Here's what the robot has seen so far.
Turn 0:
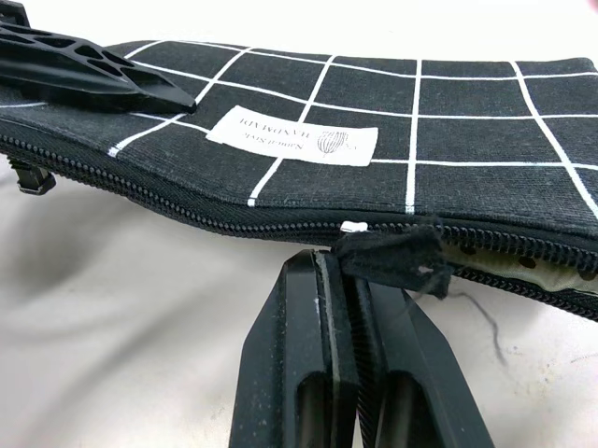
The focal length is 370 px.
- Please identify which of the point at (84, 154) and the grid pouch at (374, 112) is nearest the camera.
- The point at (84, 154)
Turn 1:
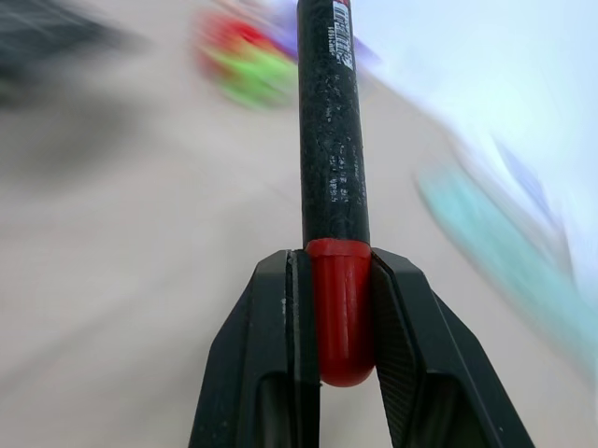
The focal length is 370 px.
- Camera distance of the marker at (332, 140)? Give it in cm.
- About 10.1 cm
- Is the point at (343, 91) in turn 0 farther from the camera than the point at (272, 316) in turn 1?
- Yes
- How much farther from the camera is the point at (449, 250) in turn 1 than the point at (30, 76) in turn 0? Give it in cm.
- 19.4 cm
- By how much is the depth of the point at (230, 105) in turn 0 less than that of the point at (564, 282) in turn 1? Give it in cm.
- 20.7 cm
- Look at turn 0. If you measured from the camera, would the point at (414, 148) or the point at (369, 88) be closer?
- The point at (414, 148)
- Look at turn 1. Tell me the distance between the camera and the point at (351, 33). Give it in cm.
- About 11.8 cm
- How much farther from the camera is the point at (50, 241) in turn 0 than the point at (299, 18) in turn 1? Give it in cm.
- 6.9 cm
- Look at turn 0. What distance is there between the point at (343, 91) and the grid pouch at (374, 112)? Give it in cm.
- About 2.0 cm
